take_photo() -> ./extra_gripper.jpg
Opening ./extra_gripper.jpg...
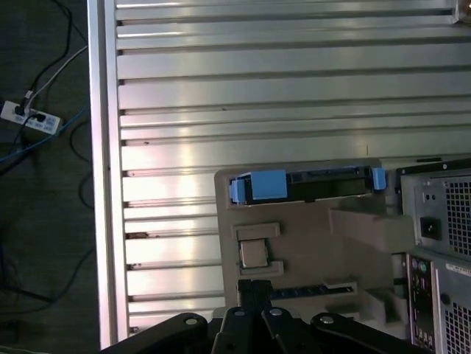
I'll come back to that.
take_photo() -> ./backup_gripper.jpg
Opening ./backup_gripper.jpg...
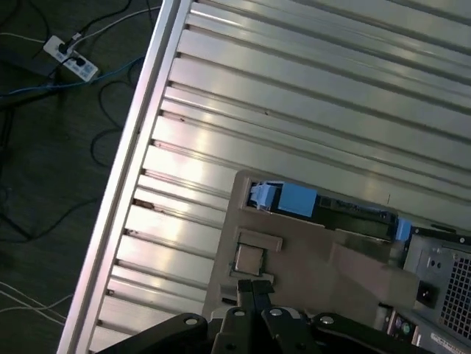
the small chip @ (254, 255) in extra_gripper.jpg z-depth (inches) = 14.0
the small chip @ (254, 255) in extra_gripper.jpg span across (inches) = 1.3
